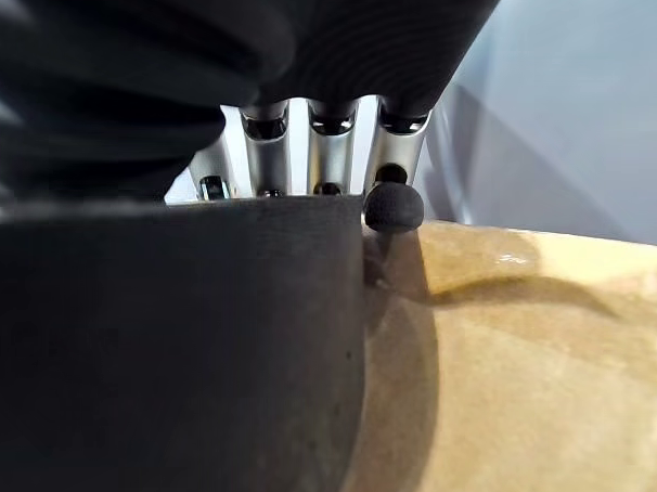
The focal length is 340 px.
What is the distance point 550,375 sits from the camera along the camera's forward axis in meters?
0.105

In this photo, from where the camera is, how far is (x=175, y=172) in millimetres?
72

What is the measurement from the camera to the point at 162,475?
1.86 inches

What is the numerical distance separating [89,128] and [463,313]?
0.380ft

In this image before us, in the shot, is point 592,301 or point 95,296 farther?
point 592,301

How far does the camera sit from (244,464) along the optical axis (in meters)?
0.060

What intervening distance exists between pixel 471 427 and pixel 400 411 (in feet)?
0.068

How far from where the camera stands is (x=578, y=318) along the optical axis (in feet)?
0.378

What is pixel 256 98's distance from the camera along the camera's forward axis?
7.9cm

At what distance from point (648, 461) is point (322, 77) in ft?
0.433

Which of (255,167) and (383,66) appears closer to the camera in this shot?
(383,66)

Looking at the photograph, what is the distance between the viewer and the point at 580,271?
4.79 inches

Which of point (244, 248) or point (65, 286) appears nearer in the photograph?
point (65, 286)

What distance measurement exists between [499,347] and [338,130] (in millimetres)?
90

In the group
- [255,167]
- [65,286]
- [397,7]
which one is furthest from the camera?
[255,167]

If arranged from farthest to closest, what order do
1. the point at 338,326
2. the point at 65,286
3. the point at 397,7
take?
the point at 338,326 → the point at 397,7 → the point at 65,286

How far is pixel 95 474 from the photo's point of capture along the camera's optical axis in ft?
0.133

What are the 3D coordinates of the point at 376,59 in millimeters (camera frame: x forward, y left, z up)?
(74, -10, 39)

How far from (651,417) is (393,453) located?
2.83 inches

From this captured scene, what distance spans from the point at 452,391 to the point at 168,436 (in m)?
0.087

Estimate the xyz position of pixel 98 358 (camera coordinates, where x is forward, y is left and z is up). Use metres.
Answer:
(0.043, 0.030, -0.015)

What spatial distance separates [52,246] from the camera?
0.132ft

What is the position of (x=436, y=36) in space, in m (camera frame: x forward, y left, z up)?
(0.070, -0.021, 0.041)
